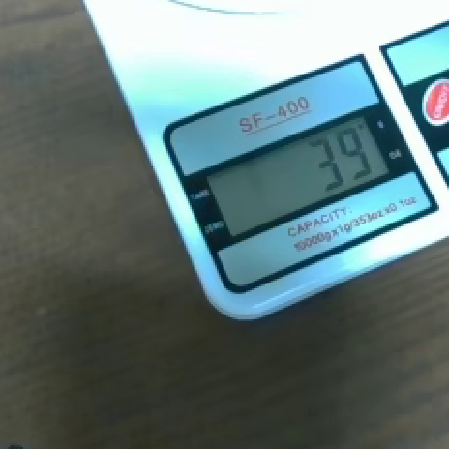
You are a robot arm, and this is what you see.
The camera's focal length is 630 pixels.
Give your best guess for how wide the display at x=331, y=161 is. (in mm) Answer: 20 millimeters
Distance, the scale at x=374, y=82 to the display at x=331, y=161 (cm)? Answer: 3.0 centimeters
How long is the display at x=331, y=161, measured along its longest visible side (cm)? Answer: 5.1 centimeters
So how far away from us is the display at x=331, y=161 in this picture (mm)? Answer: 191 millimeters
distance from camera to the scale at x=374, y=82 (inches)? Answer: 7.8 inches
